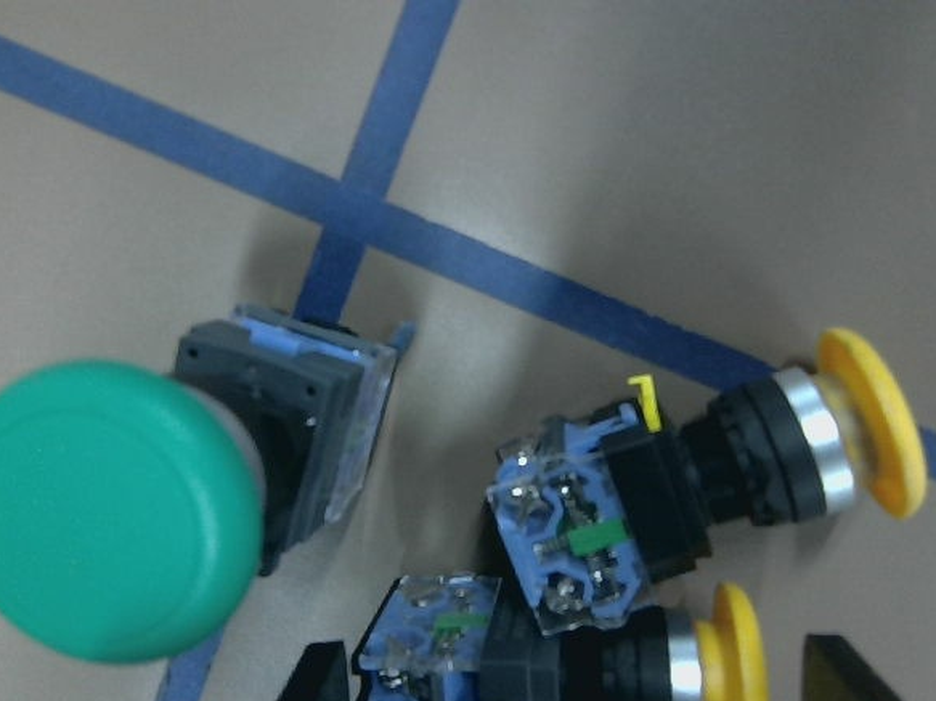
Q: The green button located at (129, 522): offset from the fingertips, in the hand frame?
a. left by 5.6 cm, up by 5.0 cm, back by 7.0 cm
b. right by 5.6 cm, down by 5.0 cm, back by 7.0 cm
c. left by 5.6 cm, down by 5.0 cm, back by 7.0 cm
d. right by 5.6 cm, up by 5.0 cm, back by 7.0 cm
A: a. left by 5.6 cm, up by 5.0 cm, back by 7.0 cm
